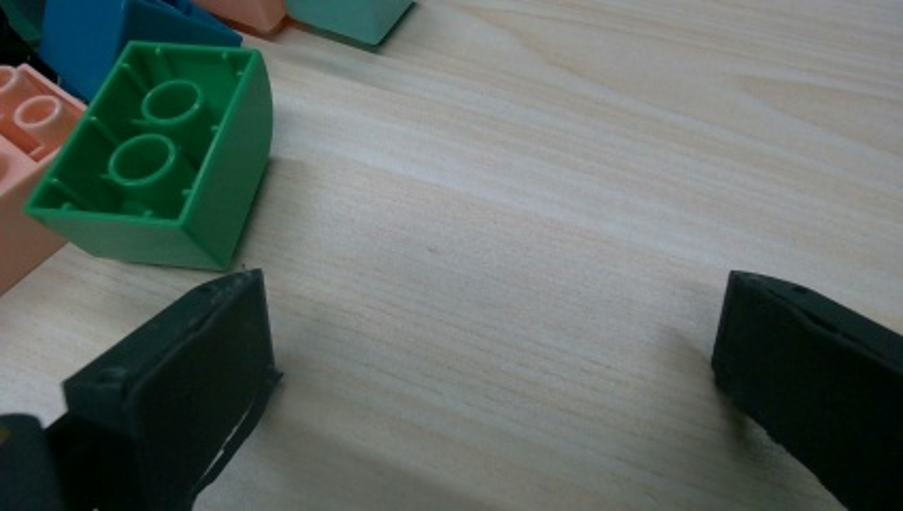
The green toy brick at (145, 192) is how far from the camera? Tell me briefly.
94 mm or so.
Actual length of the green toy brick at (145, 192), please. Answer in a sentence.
I'd guess 52 mm.
